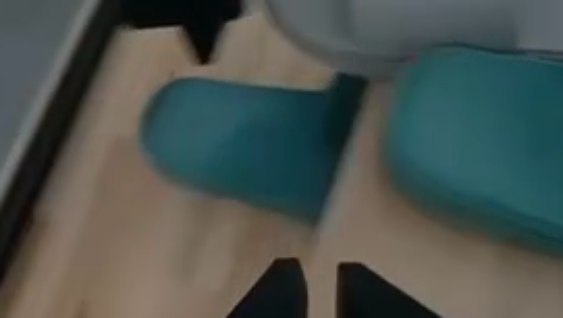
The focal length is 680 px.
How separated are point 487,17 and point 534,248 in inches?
4.01

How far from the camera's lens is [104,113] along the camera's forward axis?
0.534 metres

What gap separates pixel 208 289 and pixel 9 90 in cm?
139.8

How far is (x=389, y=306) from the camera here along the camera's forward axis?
8.6 centimetres

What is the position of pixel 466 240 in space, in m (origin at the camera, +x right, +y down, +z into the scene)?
(0.080, 0.035, 0.295)

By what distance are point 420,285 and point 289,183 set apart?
0.599ft

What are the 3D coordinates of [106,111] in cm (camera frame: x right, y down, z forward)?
(-14.0, -3.8, 53.5)

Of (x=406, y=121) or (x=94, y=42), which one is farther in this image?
(x=94, y=42)

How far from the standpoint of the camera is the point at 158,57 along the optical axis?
55.9 cm

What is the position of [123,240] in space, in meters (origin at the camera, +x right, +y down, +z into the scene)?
(-0.113, 0.058, 0.475)

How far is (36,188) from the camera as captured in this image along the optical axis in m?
0.496

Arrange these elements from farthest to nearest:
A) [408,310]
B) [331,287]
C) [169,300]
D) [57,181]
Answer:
[57,181] → [169,300] → [331,287] → [408,310]

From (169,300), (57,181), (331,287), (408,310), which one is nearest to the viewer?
(408,310)

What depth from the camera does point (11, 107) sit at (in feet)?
5.373

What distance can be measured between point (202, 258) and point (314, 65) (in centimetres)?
18.0

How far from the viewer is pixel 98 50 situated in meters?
0.559

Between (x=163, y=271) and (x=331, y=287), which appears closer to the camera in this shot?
(x=331, y=287)

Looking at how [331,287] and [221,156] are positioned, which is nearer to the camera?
[331,287]

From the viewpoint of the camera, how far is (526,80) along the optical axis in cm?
30.2

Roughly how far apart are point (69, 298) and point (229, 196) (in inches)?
5.16

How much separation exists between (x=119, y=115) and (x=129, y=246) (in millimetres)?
116

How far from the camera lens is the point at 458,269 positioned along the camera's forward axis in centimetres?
28.8

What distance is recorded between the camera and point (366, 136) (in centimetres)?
32.5
